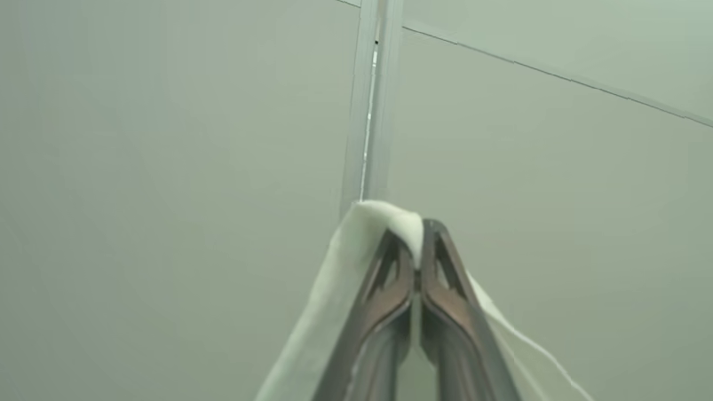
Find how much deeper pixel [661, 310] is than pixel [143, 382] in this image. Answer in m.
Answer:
0.196
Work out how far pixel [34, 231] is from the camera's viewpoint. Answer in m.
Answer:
0.512
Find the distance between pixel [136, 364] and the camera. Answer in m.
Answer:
0.555
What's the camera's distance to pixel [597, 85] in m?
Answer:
0.757
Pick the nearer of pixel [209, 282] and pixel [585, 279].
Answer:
pixel [209, 282]
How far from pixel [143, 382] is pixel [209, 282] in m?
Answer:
0.146
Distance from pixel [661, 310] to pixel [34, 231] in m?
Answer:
0.985
